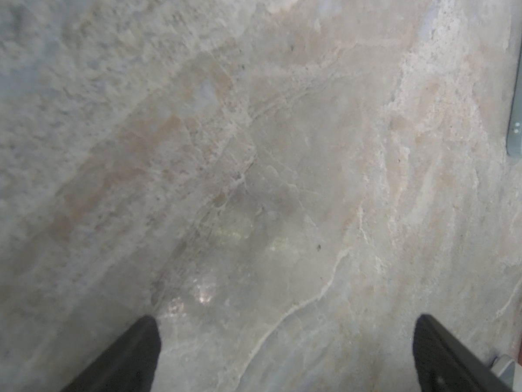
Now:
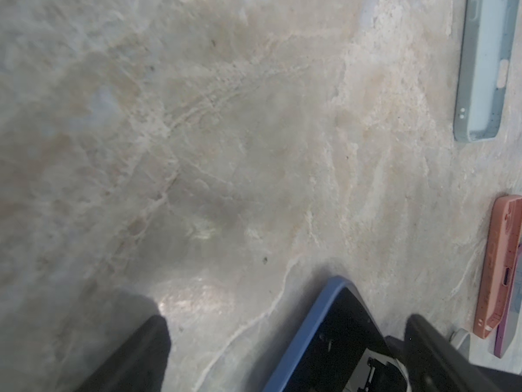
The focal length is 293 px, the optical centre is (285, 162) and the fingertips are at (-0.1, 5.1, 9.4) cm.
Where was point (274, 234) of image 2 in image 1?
[328, 224]
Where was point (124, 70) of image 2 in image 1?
[223, 67]
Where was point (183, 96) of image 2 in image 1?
[264, 92]
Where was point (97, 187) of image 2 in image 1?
[194, 162]
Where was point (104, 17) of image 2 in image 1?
[212, 23]
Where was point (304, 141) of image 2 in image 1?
[360, 141]
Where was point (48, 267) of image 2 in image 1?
[153, 224]
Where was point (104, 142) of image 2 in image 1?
[202, 126]
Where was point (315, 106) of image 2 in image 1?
[373, 109]
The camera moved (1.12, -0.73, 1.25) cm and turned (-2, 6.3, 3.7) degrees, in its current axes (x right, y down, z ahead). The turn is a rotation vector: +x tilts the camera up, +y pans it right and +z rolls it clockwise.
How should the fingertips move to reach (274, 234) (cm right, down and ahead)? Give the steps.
Same point in image 1: (328, 224)
Lens distortion: small
Without the rotation = (328, 224) rotated by (2, -6.3, -3.7) degrees = (299, 211)
Parallax in x = 299 − 274 = 25 px
Pixels from centre = 299 − 285 = 14 px
Depth = (focal length × move right − pixels from centre × move ahead) ÷ parallax = (293 × 1.12 − 14 × 1.25) ÷ 25 = (328.16 − 17.5) ÷ 25 = 310.66 ÷ 25 = 12.4 cm
Right of the camera ≈ -0.5 cm
Down from the camera ≈ 2.9 cm
Offset = (right, down, depth) − fingertips = (-0.5, 2.9, 12.4) − (-0.1, 5.1, 9.4) = (-0.4, -2.2, 3.0) cm
Between the fingers? no
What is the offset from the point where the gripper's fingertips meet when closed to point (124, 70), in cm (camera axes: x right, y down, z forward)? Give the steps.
Same point in image 1: (223, 67)
Lens distortion: small
Without the rotation = (223, 67) rotated by (2, -6.3, -3.7) degrees = (181, 58)
Parallax in x = 181 − 124 = 57 px
Pixels from centre = 181 − 285 = -104 px
Depth = (focal length × move right − pixels from centre × move ahead) ÷ parallax = (293 × 1.12 − (-104) × 1.25) ÷ 57 = (328.16 − (-130)) ÷ 57 = 458.16 ÷ 57 = 8.0 cm
Right of the camera = (x − centre x) × depth ÷ focal length = (124 − 285) × 8.0 ÷ 293 = -4.4 cm
Down from the camera = (y − centre y) × depth ÷ focal length = (70 − 162) × 8.0 ÷ 293 = -2.5 cm
Offset = (right, down, depth) − fingertips = (-4.4, -2.5, 8.0) − (-0.1, 5.1, 9.4) = (-4.3, -7.6, -1.4) cm
Between the fingers? no
